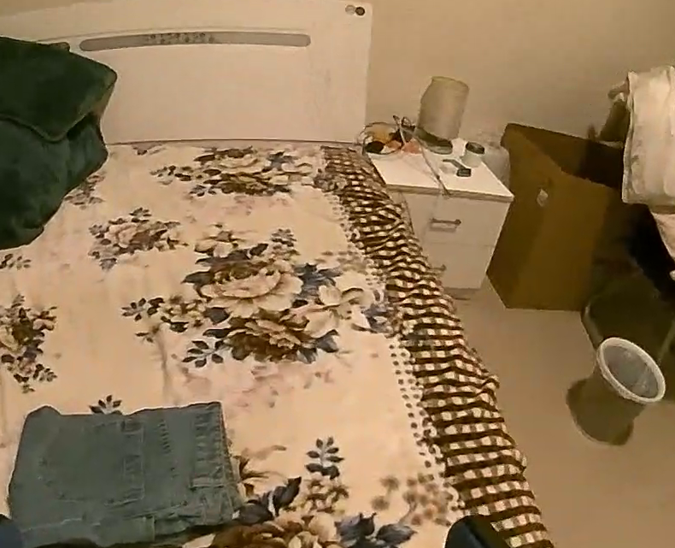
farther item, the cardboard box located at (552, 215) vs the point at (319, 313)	The cardboard box located at (552, 215).
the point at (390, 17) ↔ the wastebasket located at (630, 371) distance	1.4 m.
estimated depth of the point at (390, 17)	1.7 m.
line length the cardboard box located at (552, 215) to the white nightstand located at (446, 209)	0.4 m.
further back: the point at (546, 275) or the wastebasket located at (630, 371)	The point at (546, 275).
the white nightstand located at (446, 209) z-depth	1.8 m.
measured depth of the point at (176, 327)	0.9 m.
